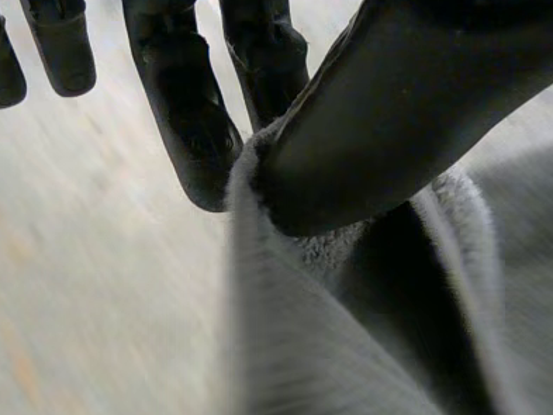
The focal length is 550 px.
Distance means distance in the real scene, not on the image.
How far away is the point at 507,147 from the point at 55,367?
64.5 cm

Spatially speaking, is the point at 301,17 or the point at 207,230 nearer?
the point at 207,230

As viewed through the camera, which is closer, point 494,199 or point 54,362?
point 54,362

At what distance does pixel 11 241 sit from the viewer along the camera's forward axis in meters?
0.659

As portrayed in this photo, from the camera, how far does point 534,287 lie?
695mm

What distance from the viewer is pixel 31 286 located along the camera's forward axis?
2.089 feet

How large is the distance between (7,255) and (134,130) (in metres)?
0.232

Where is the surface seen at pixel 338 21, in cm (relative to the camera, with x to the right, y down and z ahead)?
(8.9, -27.2, 84.3)

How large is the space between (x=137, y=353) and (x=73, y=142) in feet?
0.988

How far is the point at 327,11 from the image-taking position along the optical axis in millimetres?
849

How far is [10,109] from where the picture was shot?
746 millimetres

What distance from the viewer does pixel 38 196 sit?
689mm

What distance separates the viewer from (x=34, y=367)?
595 millimetres

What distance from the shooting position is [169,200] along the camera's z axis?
2.303ft

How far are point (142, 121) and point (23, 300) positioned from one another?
0.933 feet

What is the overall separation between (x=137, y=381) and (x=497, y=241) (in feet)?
1.563

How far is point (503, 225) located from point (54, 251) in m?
0.568

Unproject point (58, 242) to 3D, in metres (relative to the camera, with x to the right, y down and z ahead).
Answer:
(-0.270, 0.043, 0.664)

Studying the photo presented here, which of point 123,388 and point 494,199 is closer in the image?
point 123,388

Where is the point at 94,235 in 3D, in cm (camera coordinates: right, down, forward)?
(-22.6, 3.5, 67.2)

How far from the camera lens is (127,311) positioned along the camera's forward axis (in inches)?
24.95
